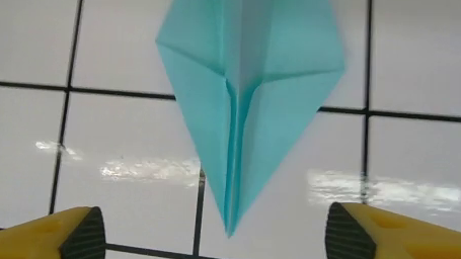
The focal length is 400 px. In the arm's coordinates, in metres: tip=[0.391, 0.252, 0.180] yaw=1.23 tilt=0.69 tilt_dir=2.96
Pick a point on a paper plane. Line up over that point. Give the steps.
Paper plane: at (247, 64)
Going straight down, the gripper lands at: (249, 187)
Offset right in the image ≈ 0.004 m
Offset up in the image ≈ 0.077 m
Image right, in the arm's axes = (cos(yaw), sin(yaw)) = (cos(1.23), sin(1.23)) = (0.334, 0.942)
Image up, in the arm's axes = (-sin(yaw), cos(yaw)) = (-0.942, 0.334)
Move = offset right · image right + offset up · image up = 0.004 · (0.334, 0.942) + 0.077 · (-0.942, 0.334) = (-0.071, 0.029) m
Target = tip + move = (0.391, 0.252) + (-0.071, 0.029) = (0.320, 0.281) m
Length of the move = √((-0.071)² + 0.029²) = 0.077 m
Lined up already (within 0.02 m)? 0.077 ≥ 0.02, so no
